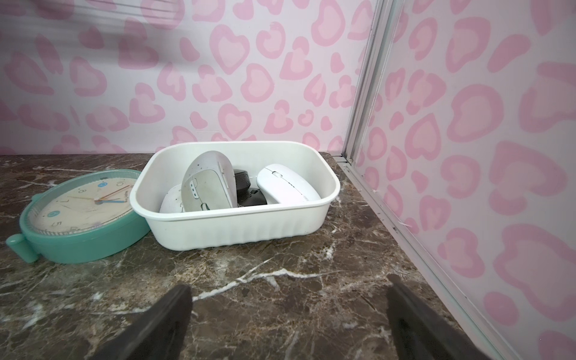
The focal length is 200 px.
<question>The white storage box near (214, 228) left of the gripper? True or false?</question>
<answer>true</answer>
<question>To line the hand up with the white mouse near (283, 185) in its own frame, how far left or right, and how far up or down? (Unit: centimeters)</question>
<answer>left 0.6 centimeters and down 4.1 centimeters</answer>
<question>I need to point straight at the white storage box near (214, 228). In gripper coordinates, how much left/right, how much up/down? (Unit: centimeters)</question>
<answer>left 7.8 centimeters and down 5.3 centimeters</answer>
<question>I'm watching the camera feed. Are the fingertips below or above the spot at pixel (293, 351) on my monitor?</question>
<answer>above</answer>
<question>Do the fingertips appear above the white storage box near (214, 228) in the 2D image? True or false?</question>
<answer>false</answer>
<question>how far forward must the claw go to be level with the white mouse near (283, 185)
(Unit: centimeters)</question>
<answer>18.1 centimeters</answer>
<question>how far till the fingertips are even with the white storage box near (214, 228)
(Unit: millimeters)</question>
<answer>111 millimeters</answer>
